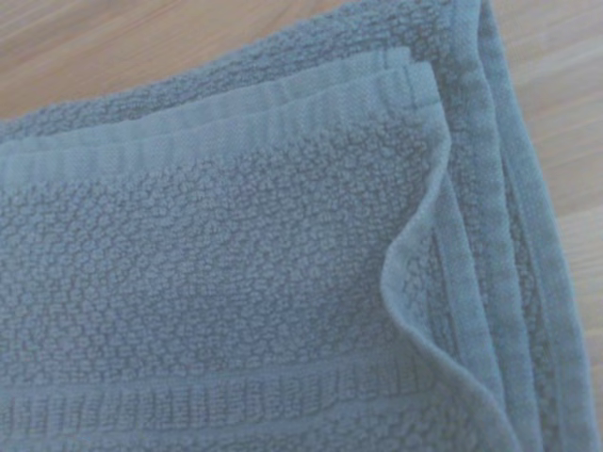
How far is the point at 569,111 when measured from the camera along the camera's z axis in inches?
7.17

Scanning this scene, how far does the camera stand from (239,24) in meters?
0.231

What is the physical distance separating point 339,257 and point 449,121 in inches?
2.23

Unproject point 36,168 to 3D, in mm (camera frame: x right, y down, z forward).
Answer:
(-98, -23, 218)

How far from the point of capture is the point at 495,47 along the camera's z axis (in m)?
0.182

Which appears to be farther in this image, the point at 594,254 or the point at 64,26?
the point at 64,26

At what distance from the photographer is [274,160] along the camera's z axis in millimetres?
194

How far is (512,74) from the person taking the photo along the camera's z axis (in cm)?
19.0

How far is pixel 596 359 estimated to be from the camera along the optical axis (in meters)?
0.170

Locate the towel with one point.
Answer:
[236, 282]

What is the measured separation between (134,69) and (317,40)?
0.090 meters

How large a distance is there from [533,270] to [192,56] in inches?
6.06

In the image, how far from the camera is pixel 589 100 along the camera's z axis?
0.593 feet

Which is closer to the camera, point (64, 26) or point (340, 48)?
point (340, 48)

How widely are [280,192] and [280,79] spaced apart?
1.53 inches

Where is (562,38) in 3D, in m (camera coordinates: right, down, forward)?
(0.084, -0.061, 0.187)

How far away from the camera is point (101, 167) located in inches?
8.79
